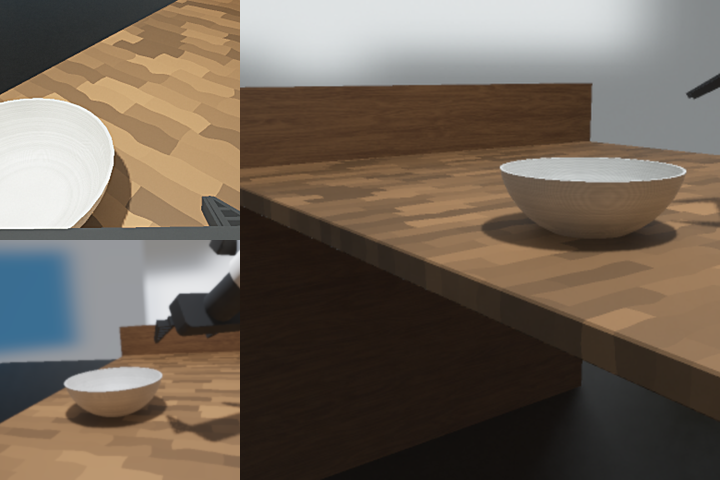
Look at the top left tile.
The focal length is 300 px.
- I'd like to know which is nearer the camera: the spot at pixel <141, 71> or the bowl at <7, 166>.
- The bowl at <7, 166>.
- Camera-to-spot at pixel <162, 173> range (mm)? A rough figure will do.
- 331 mm.
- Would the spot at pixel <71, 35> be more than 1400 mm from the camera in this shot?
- Yes.
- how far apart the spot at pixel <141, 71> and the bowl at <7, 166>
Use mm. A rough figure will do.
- 268 mm.
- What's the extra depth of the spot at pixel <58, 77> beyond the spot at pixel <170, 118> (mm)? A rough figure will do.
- 101 mm.
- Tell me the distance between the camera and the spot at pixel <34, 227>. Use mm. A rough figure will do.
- 286 mm.
